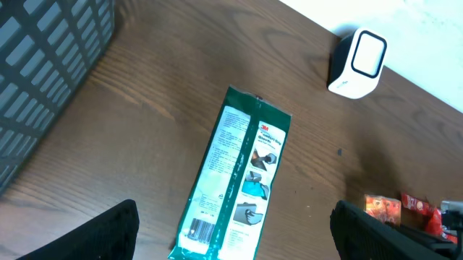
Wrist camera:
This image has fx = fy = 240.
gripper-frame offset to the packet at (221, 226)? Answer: Left 0.019 m; down 0.228 m; forward 0.195 m.
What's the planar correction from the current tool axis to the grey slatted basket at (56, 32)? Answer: Left 0.158 m; up 0.060 m.
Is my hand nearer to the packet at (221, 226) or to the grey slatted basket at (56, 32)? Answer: The grey slatted basket.
